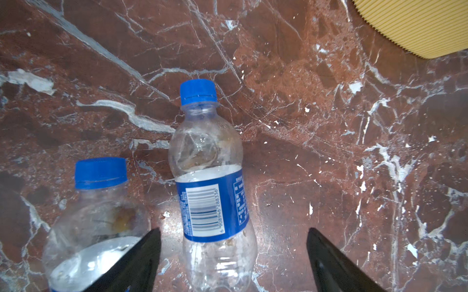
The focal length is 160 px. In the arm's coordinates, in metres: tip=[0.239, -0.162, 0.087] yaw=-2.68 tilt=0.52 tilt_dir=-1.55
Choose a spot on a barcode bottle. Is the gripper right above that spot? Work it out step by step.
Barcode bottle: pixel (210, 202)
Spot straight below the gripper: (223, 222)
Gap right in the picture ~ -0.010 m
Gap up in the picture ~ 0.014 m
Picture right, in the arm's axes = (cos(yaw), sin(yaw)) = (cos(-2.68), sin(-2.68)) = (-0.895, -0.445)
Picture up, in the arm's axes = (-sin(yaw), cos(yaw)) = (0.445, -0.895)
Move = gap right * picture right + gap up * picture up = -0.010 * (-0.895, -0.445) + 0.014 * (0.445, -0.895) = (0.015, -0.008) m
Goal = tip + move = (0.239, -0.162) + (0.015, -0.008) = (0.254, -0.170) m
Distance to move = sqrt(0.015**2 + (-0.008)**2) = 0.017 m
Lined up (within 0.02 m)? 0.017 < 0.02, so yes
